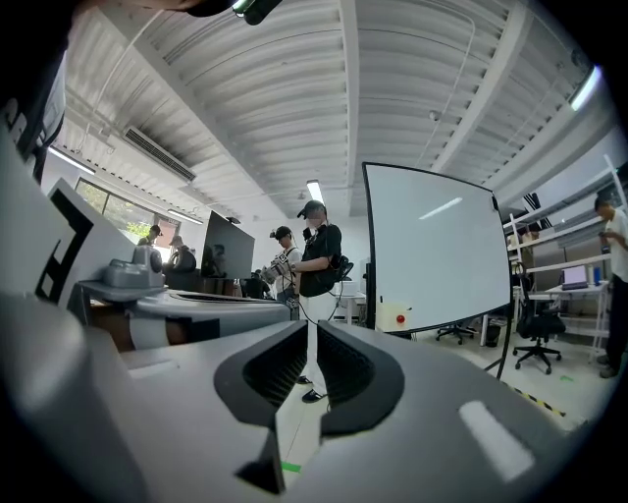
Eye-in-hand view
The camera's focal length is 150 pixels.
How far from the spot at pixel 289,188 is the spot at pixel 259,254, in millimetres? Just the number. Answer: 2013
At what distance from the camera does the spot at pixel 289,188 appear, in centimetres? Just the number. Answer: 298.4
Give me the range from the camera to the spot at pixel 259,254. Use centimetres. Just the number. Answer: 396.0
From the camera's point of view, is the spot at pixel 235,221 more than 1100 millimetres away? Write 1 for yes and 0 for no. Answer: 1
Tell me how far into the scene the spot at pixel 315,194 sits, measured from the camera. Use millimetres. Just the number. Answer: 2422
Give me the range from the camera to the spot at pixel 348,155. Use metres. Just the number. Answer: 1.911
